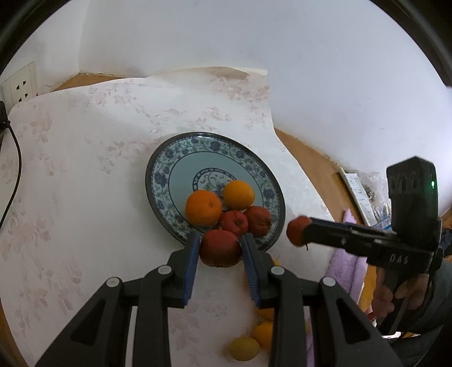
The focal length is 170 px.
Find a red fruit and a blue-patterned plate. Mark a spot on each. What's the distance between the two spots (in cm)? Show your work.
Red fruit: pixel (220, 250), depth ≈ 11.8 cm
Blue-patterned plate: pixel (190, 162), depth ≈ 21.8 cm
Difference in the image plane ≈ 8.7 cm
Depth difference = 21.8 - 11.8 = 10.0 cm
Distance = √(difference in the image plane² + depth difference²) = √(8.7² + 10.0²) = 13.3 cm
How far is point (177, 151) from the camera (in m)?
0.213
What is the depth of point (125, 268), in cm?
12.7
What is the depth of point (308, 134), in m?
0.415
